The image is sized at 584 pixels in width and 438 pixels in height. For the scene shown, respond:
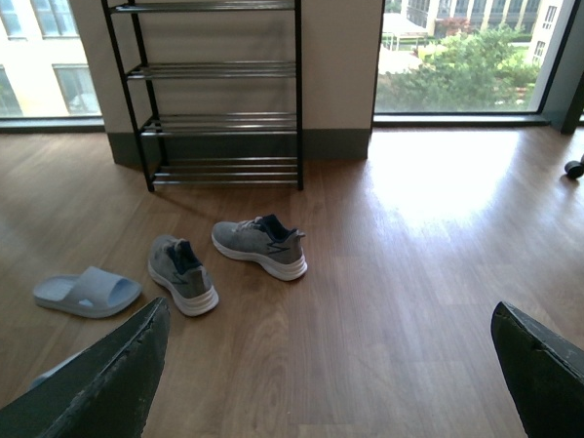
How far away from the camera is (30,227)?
1.048 m

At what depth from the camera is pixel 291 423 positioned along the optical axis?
599 mm

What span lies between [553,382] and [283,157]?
133.4 centimetres

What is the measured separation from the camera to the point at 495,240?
0.988 m

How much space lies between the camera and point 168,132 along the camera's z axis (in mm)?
1302

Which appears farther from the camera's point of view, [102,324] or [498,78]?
[498,78]

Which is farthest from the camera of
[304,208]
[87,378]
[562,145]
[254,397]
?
[562,145]

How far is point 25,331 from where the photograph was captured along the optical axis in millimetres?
760

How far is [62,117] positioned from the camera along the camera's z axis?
1.717 metres

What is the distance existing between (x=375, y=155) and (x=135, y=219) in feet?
2.834

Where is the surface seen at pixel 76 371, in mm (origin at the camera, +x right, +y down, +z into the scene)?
(-40, 28, 71)

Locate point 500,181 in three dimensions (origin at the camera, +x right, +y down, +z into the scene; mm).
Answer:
(688, -122, 1261)

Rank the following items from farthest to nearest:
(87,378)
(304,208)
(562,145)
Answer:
1. (562,145)
2. (304,208)
3. (87,378)

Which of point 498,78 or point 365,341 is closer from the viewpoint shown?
point 365,341

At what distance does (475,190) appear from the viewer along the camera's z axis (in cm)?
121.1

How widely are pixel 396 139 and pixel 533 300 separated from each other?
92.8cm

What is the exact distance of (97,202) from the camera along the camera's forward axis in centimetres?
116.7

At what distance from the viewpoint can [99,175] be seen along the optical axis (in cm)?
132.1

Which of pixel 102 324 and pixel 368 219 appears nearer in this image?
pixel 102 324

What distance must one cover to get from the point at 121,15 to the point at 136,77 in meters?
0.183

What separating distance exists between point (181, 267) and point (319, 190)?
59.2 centimetres

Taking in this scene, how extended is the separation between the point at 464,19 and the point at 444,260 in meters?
1.173

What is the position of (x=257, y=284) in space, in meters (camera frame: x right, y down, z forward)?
(-0.075, 0.144, 0.859)
